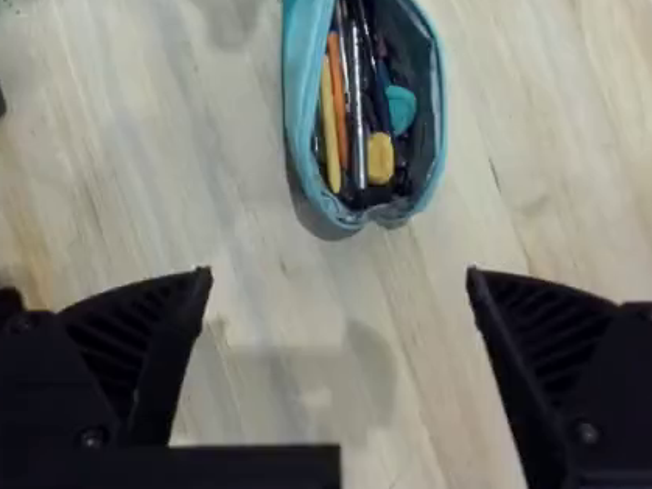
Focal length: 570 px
Prompt: So how far away from us is the spot at (234, 390) in this picture? Answer in m. A rough figure will do.
Response: 0.46

Prompt: How far is the slim black pen near (358, 87) from where the picture was taken? Answer in m. A rough figure will do.
Response: 0.46

Prompt: What distance separates the spot at (556, 218) from the camera? Answer in m. A rough figure will do.
Response: 0.53

Prompt: Give the depth of the spot at (369, 179) relative to the camera. Answer in m. A rough figure will do.
Response: 0.46

Prompt: Give me the depth of the spot at (196, 153). Answer in m. A rough figure will do.
Response: 0.47

